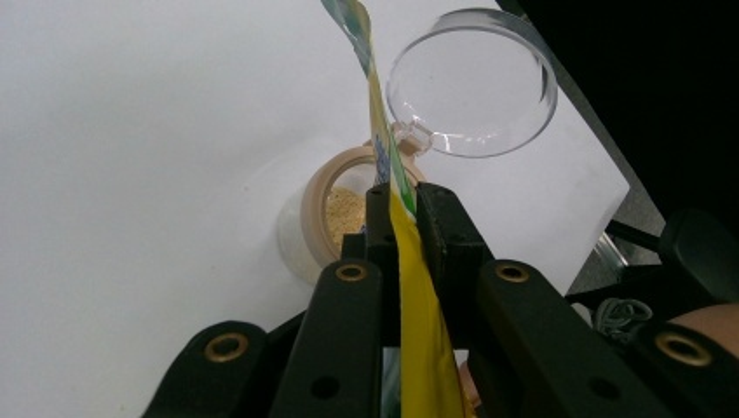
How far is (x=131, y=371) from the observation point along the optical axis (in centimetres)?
22.7

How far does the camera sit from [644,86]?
780 mm

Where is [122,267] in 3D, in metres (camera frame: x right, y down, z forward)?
(-0.154, 0.036, 0.235)

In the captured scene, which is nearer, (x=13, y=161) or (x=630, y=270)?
(x=13, y=161)

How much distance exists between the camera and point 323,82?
1.027 feet

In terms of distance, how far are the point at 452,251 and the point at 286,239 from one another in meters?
0.213

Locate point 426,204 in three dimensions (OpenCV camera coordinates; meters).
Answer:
(0.015, -0.001, 0.102)

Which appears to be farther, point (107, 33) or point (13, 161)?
point (107, 33)

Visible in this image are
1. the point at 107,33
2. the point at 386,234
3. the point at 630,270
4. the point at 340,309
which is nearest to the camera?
the point at 340,309

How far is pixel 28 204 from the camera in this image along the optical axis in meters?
0.222

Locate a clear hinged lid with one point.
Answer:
(474,82)

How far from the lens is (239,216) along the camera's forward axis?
26.8 centimetres

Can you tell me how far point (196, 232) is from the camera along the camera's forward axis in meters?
0.255

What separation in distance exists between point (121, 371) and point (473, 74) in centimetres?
26.1

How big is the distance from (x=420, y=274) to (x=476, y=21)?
116mm

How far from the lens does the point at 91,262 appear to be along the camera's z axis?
9.01 inches

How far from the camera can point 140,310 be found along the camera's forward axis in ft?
0.769

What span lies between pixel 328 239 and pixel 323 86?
0.166 meters
